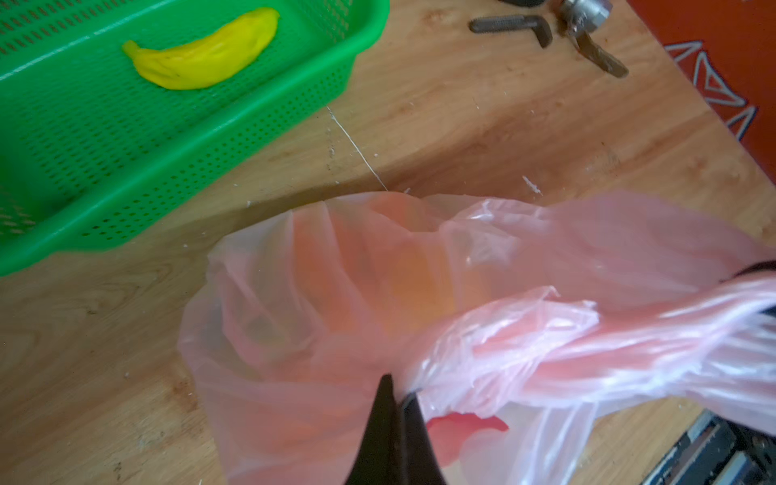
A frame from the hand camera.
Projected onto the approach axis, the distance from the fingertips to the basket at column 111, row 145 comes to 20.7 centimeters.
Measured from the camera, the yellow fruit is 26.4 centimeters away.
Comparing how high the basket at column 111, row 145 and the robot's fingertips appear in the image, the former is higher.
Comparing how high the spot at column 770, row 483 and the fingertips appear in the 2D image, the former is lower.
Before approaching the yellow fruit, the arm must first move 19.3 centimeters left and 10.5 centimeters up.
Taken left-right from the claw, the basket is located 26.6 centimeters left.
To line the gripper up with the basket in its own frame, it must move 4.1 centimeters up.
